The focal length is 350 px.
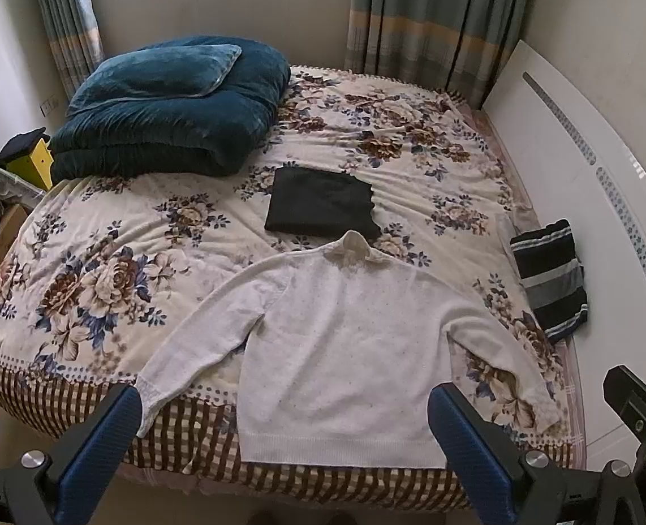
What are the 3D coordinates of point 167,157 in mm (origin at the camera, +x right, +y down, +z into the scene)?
(-491, -344, 1003)

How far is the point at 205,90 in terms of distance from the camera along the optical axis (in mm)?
1006

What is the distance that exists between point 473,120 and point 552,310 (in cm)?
105.8

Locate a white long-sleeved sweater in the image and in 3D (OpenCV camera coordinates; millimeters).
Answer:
(337, 347), at (35, 187, 759)

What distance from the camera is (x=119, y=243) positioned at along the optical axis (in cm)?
85.4

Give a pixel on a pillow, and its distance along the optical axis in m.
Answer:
(168,108), 0.934 m

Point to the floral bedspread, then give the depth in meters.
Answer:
(145, 267), 0.821 meters

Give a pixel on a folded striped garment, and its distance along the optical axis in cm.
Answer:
(550, 278), 89.4 cm

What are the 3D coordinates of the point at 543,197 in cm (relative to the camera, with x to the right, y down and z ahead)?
(85.0, -25.7, 112.8)

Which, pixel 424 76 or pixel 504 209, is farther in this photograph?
pixel 424 76

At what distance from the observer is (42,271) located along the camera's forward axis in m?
0.769

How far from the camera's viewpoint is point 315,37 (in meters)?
1.631

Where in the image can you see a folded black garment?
(321, 201)

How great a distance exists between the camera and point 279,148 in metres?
1.154

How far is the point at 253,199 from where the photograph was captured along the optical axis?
1.012m

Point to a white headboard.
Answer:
(620, 216)

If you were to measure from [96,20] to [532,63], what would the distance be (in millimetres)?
2413

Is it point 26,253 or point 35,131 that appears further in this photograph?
point 35,131

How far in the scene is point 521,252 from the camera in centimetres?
92.9

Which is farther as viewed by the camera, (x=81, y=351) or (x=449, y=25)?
(x=449, y=25)

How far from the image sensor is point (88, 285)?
30.08 inches

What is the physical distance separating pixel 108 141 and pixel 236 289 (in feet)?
2.311

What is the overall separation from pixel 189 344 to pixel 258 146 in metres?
0.739
